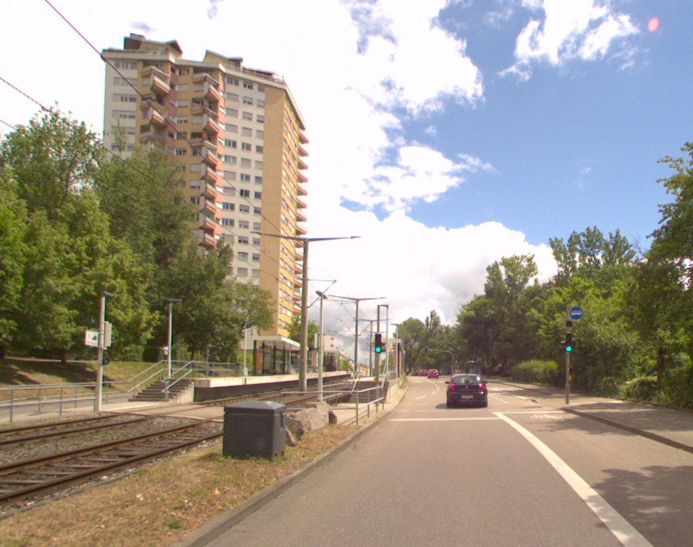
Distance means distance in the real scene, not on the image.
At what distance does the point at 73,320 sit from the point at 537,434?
30.9 metres

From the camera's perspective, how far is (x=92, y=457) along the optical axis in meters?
11.1

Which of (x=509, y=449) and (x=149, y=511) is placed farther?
(x=509, y=449)

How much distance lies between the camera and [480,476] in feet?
23.7

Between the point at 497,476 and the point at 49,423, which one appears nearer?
the point at 497,476

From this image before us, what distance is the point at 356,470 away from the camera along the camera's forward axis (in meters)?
8.20

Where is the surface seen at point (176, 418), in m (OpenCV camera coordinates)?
(-5.00, 4.40, 17.50)

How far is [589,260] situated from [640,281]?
59.2 meters

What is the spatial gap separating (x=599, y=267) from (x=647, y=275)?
59.8 m

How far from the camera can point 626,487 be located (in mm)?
6039

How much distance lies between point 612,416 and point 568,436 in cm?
433

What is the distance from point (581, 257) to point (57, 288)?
61109 mm

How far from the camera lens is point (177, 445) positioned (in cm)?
1127

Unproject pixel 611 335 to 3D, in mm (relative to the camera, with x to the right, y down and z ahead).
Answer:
(13188, 2886, 25203)

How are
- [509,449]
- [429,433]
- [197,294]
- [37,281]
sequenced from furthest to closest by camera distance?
[197,294] > [37,281] > [429,433] > [509,449]

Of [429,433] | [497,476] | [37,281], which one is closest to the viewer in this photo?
[497,476]

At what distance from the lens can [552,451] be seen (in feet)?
30.0

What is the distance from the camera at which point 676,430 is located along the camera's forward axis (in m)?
10.6

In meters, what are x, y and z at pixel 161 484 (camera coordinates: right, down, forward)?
(-2.14, 2.49, 6.78)

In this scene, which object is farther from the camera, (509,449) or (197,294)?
(197,294)

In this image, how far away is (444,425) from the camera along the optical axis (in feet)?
47.9

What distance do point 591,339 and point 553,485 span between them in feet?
77.3

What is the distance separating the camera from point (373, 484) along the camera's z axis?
23.4 feet
